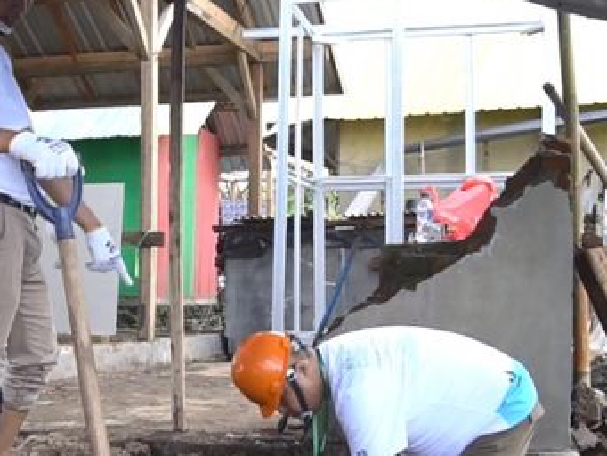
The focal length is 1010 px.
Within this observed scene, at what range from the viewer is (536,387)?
408cm

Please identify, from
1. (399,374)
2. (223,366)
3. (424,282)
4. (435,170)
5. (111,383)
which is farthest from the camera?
(435,170)

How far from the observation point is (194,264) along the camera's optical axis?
14.3 metres

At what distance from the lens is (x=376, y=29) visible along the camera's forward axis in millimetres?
5641

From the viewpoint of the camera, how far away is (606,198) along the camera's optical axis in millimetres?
6824

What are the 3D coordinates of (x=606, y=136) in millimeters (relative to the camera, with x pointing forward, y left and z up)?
(11538, -3295, 990)

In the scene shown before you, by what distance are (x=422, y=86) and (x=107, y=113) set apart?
4.48 metres

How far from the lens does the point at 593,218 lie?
5.73m

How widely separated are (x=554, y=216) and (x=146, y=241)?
2.28 meters

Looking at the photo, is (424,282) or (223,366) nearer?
(424,282)

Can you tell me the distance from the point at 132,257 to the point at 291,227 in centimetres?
366

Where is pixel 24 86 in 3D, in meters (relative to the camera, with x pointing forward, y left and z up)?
(10.44, 2.91, 1.48)

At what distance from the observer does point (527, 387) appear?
11.5 feet

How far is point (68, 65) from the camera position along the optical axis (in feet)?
32.5

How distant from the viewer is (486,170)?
1185 centimetres

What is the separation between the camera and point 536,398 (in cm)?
368

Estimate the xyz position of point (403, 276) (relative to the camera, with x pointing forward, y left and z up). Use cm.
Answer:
(409, -39, -20)

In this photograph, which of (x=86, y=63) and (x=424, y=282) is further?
(x=86, y=63)

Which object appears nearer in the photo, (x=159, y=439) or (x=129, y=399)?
(x=159, y=439)

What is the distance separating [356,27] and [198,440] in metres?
2.66

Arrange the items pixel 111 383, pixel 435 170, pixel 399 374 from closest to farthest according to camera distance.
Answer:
pixel 399 374
pixel 111 383
pixel 435 170

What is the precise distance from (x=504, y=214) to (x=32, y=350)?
6.18 ft

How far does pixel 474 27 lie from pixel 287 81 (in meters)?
1.07
